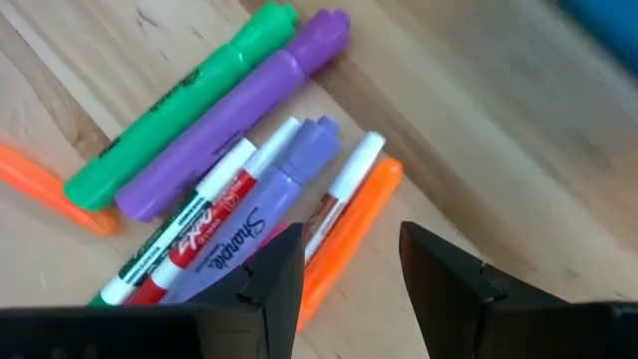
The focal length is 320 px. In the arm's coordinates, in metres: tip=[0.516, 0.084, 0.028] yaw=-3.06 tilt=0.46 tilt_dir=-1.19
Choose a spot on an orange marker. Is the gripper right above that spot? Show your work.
Orange marker: pixel (343, 239)
Going straight down, the gripper lands at: (360, 227)
Offset right in the picture ≈ -0.007 m
Offset up in the picture ≈ -0.005 m
Picture right, in the arm's axes = (cos(yaw), sin(yaw)) = (cos(-3.06), sin(-3.06)) = (-0.997, -0.082)
Picture up, in the arm's axes = (-sin(yaw), cos(yaw)) = (0.082, -0.997)
Move = offset right × picture right + offset up × picture up = -0.007 × (-0.997, -0.082) + (-0.005) × (0.082, -0.997) = (0.007, 0.006) m
Target = tip + move = (0.516, 0.084) + (0.007, 0.006) = (0.523, 0.090) m
Length of the move = √(0.007² + 0.006²) = 0.009 m
Lined up (within 0.02 m)? 0.009 < 0.02, so yes
